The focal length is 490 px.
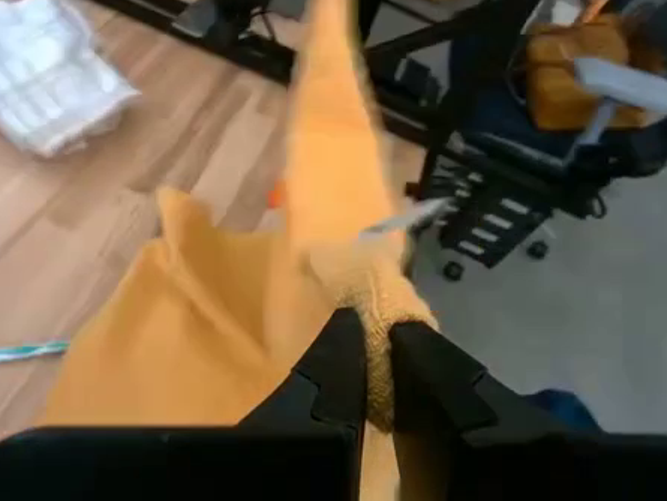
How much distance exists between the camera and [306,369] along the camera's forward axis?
2.91 inches

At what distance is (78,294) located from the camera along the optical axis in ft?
1.63

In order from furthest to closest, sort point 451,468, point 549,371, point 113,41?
point 549,371, point 113,41, point 451,468

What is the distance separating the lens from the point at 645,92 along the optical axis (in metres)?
0.88

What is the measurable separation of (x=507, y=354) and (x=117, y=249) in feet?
4.11

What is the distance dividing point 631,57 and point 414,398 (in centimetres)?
125.5

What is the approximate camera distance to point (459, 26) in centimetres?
65.4

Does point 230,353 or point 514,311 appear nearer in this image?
point 230,353

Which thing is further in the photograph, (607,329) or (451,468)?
(607,329)

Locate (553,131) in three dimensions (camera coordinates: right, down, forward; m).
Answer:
(0.491, -0.267, 1.099)

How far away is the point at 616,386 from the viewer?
1.54 m

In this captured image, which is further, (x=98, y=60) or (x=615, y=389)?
(x=615, y=389)

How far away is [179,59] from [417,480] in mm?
809

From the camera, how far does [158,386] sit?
441 mm

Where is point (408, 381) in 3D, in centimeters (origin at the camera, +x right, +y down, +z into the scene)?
(1.2, 2.1, 7.9)

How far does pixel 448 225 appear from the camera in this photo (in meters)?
0.85

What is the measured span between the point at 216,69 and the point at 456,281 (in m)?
1.07

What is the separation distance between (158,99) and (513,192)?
550 millimetres

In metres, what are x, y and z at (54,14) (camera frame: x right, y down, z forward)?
(-0.355, -0.300, 0.596)

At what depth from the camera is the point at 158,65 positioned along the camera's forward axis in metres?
0.74

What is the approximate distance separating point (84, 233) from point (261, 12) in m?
0.42

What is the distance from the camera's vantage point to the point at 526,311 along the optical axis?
160.7cm

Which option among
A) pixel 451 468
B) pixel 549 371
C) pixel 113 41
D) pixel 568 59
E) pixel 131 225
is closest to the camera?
pixel 451 468
